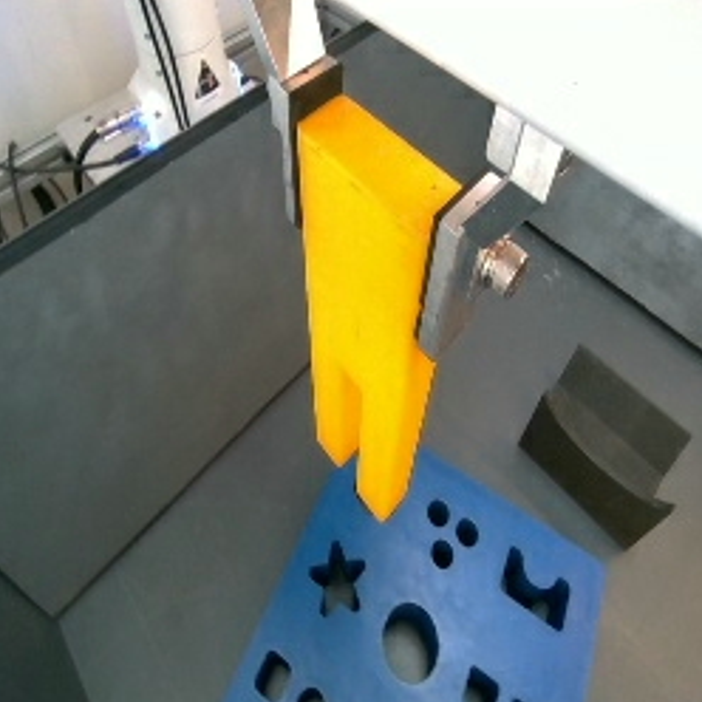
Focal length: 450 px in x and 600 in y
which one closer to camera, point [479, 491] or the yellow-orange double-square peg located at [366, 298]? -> yellow-orange double-square peg located at [366, 298]
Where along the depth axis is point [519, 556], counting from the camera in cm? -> 37.3
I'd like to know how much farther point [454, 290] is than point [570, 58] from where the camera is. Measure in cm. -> 4.2
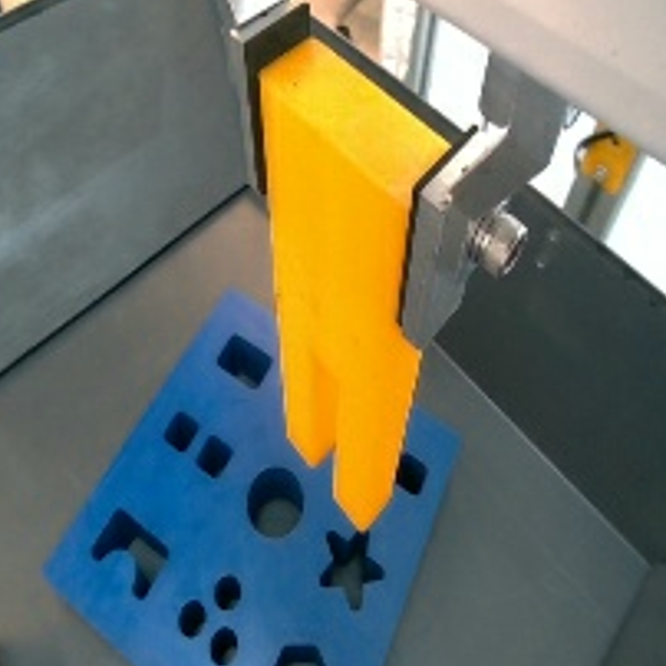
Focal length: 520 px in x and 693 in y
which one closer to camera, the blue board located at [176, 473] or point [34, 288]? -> blue board located at [176, 473]
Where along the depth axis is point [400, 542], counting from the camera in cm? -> 37.6
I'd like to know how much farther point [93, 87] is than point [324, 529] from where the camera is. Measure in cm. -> 13.5
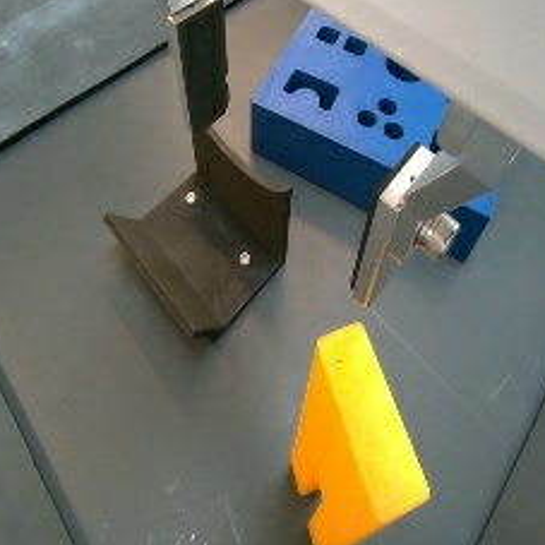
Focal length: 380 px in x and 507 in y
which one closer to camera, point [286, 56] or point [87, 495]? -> point [87, 495]
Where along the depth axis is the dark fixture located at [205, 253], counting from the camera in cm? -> 33.7
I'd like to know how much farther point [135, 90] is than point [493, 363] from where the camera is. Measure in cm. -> 13.1
